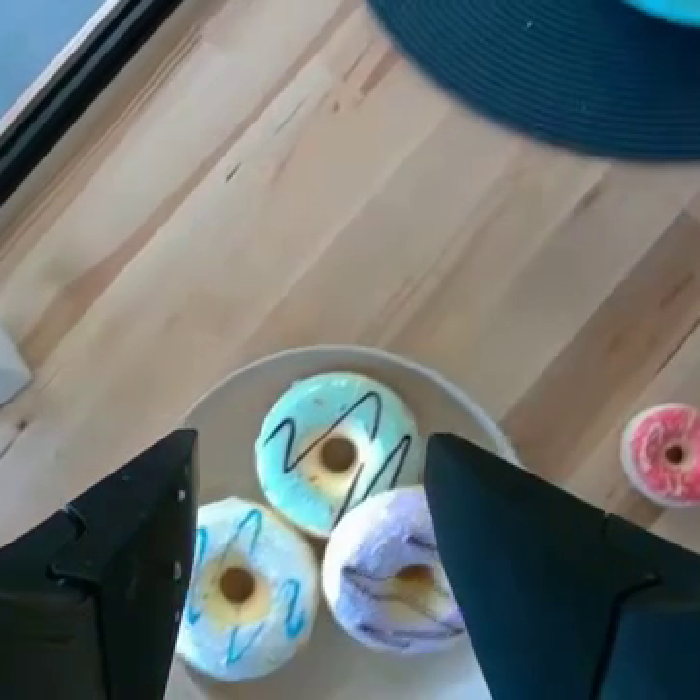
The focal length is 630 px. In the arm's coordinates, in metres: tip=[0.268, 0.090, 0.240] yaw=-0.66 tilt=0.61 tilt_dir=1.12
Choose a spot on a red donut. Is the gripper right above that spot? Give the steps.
Red donut: pixel (675, 444)
Going straight down, the gripper lands at: (350, 495)
Offset right in the picture ≈ 0.161 m
Offset up in the picture ≈ 0.024 m
Picture right, in the arm's axes = (cos(yaw), sin(yaw)) = (cos(-0.66), sin(-0.66)) = (0.790, -0.613)
Picture up, in the arm's axes = (-sin(yaw), cos(yaw)) = (0.613, 0.790)
Move = offset right × picture right + offset up × picture up = 0.161 × (0.790, -0.613) + 0.024 × (0.613, 0.790) = (0.142, -0.080) m
New position = tip + move = (0.268, 0.090) + (0.142, -0.080) = (0.410, 0.010) m
Length of the move = √(0.142² + (-0.080)²) = 0.163 m
Lined up (within 0.02 m)? 0.163 ≥ 0.02, so no
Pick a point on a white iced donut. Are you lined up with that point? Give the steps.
White iced donut: pixel (337, 446)
Going straight down, the gripper lands at: (350, 495)
Offset right in the picture ≈ -0.006 m
Offset up in the picture ≈ 0.024 m
Picture right, in the arm's axes = (cos(yaw), sin(yaw)) = (cos(-0.66), sin(-0.66)) = (0.790, -0.613)
Picture up, in the arm's axes = (-sin(yaw), cos(yaw)) = (0.613, 0.790)
Move = offset right × picture right + offset up × picture up = -0.006 × (0.790, -0.613) + 0.024 × (0.613, 0.790) = (0.010, 0.023) m
New position = tip + move = (0.268, 0.090) + (0.010, 0.023) = (0.278, 0.113) m
Length of the move = √(0.010² + 0.023²) = 0.025 m
Lined up (within 0.02 m)? 0.025 ≥ 0.02, so no
